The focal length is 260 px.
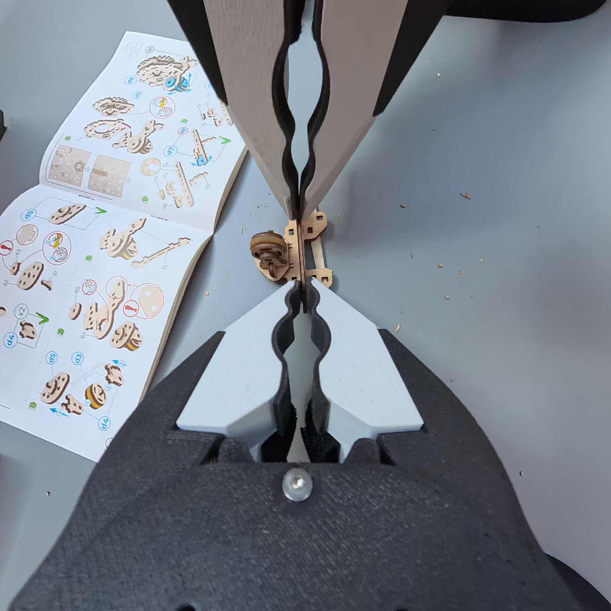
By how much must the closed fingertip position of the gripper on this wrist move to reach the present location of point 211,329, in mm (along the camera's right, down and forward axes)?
(-59, 30, 9)

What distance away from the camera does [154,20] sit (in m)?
0.219

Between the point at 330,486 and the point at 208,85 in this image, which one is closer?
the point at 330,486

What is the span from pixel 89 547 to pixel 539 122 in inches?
11.54

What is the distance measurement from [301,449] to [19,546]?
0.540 feet

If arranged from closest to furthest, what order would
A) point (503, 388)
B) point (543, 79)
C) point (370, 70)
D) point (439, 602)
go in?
point (439, 602)
point (370, 70)
point (503, 388)
point (543, 79)

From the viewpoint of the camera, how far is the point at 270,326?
9.8 centimetres

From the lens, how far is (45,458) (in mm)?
151

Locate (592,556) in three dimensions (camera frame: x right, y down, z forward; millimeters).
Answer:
(142, 124, 127)

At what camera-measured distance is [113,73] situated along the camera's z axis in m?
0.208

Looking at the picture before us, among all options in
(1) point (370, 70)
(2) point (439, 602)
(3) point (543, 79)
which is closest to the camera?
(2) point (439, 602)

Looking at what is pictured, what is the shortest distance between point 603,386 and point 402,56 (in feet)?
0.634

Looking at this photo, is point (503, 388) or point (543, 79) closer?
point (503, 388)

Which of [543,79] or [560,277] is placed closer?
[560,277]

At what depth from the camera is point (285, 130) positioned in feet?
0.347

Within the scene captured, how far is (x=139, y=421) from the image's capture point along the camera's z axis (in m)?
0.066

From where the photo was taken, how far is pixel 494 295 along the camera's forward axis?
156 millimetres

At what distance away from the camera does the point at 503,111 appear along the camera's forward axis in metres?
0.182

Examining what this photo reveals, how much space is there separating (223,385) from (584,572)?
0.655ft

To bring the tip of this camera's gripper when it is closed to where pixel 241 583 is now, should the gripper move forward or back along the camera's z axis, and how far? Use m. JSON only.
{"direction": "back", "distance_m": 0.114}

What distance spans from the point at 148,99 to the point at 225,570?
0.915 ft

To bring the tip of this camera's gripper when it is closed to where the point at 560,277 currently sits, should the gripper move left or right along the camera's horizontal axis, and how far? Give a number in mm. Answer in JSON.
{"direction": "right", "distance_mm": 156}

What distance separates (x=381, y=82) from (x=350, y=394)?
10.7cm

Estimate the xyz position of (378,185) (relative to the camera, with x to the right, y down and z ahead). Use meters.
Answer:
(0.050, -0.083, 0.176)

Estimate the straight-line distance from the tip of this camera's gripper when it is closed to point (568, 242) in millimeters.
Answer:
167

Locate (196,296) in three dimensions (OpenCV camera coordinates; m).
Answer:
(-0.071, -0.006, 0.167)

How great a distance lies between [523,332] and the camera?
151mm
